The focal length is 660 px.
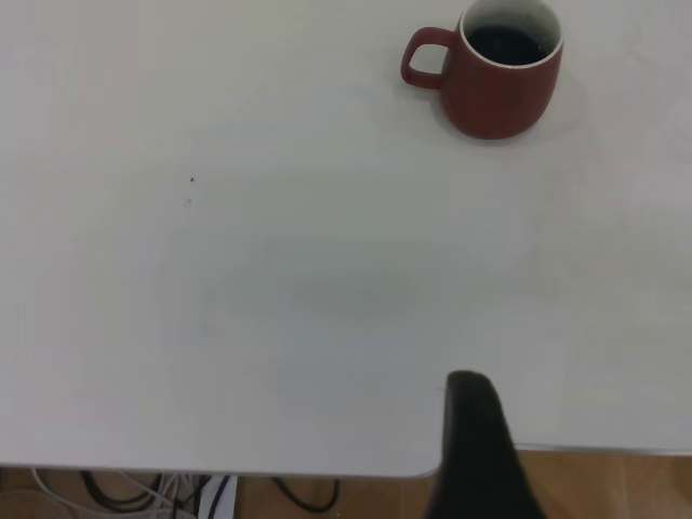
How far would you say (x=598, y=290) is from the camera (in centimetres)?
50.7

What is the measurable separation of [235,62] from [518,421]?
0.400 m

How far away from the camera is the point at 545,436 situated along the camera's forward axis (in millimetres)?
460

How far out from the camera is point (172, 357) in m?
0.489

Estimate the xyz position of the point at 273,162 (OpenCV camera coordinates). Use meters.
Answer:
(-0.068, -0.089, 0.563)

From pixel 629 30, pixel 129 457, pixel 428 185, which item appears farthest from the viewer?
pixel 629 30

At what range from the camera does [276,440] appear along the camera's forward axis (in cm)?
46.2

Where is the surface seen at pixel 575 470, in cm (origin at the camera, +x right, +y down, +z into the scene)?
(42.4, 38.9, 127.5)

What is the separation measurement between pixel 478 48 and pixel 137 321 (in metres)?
0.349

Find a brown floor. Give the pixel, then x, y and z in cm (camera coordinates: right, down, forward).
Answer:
(607, 487), at (47.9, 41.5, 126.3)

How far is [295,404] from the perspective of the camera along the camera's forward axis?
0.473 meters

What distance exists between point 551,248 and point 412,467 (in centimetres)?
20.4

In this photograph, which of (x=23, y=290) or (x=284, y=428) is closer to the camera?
(x=284, y=428)

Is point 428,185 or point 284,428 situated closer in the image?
point 284,428

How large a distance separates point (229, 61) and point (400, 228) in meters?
0.234

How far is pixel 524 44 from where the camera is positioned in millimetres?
546

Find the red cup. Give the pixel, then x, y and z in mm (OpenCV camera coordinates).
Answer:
(498,71), at (108, -145, 494)

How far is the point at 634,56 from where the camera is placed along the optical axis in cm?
60.8

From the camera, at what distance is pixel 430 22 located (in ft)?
2.067
